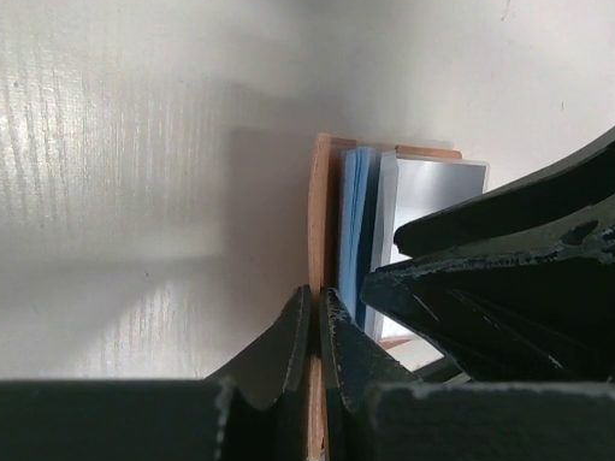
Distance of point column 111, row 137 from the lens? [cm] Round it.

I'd estimate 14 centimetres.

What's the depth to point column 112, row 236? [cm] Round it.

15 centimetres.

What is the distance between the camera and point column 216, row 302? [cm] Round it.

Around 18 centimetres.

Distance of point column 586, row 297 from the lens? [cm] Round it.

It's roughly 12 centimetres from the lens.

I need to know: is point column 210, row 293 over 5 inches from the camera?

yes

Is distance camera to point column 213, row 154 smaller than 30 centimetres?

yes

